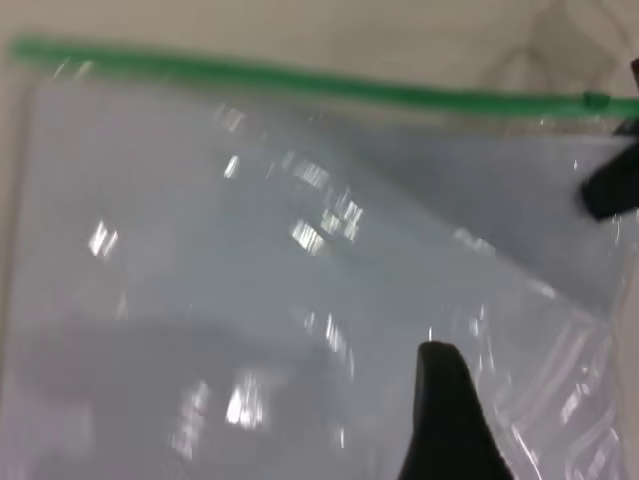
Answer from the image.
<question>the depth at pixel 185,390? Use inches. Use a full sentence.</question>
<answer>From the viewpoint of this photo, pixel 185,390 is 11.2 in away.</answer>
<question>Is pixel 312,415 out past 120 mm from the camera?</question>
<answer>yes</answer>
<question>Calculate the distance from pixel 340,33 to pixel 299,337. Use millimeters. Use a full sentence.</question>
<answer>Pixel 340,33 and pixel 299,337 are 176 mm apart.</answer>
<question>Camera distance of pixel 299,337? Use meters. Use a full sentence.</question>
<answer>Looking through the camera, pixel 299,337 is about 0.304 m away.</answer>
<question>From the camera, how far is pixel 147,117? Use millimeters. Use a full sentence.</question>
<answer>Relative to the camera, pixel 147,117 sits at a depth of 302 mm.</answer>
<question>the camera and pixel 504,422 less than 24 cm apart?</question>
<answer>no</answer>
